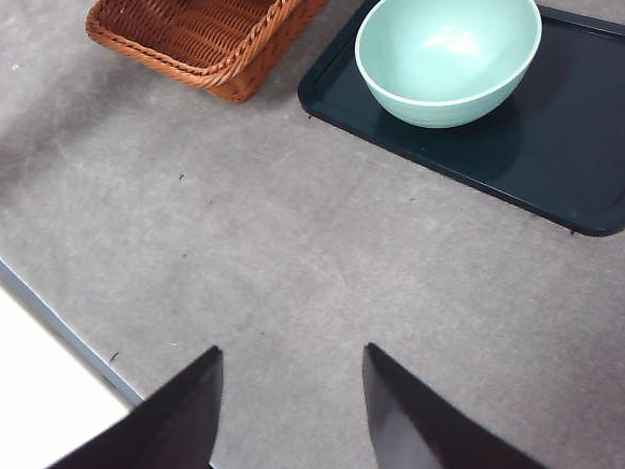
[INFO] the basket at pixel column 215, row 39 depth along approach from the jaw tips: 0.41m
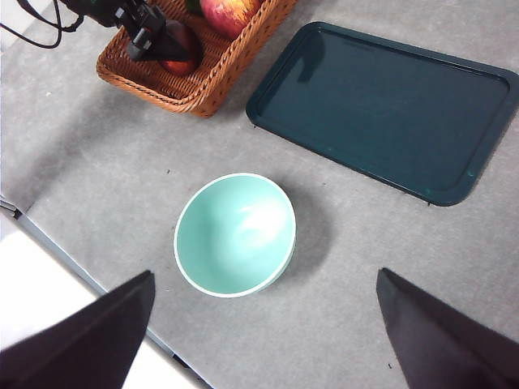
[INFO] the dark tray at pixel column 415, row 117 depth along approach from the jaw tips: 0.28m
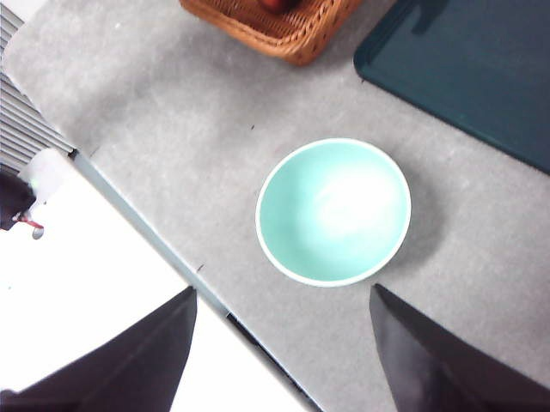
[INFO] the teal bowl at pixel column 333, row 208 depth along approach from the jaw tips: 0.23m
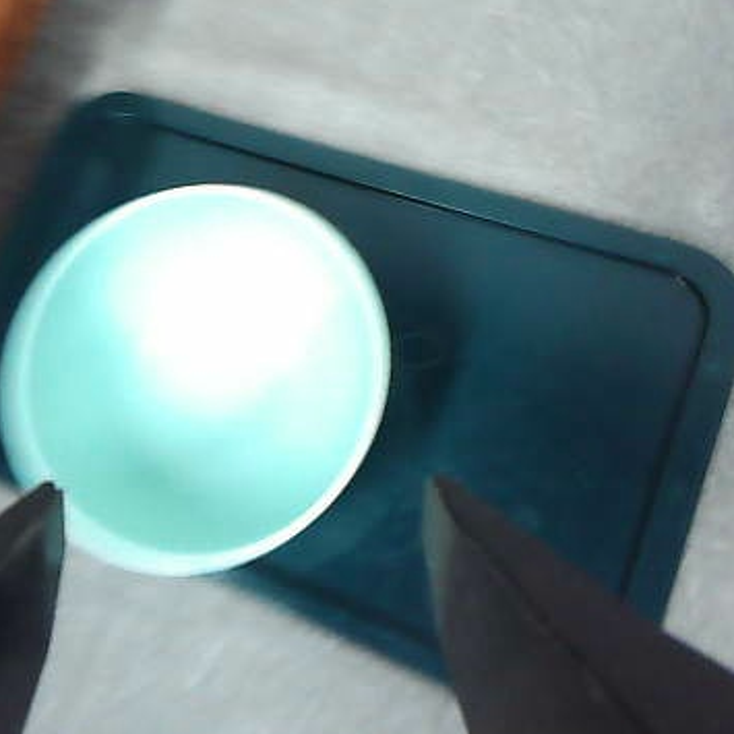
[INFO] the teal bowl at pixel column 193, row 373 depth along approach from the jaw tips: 0.20m
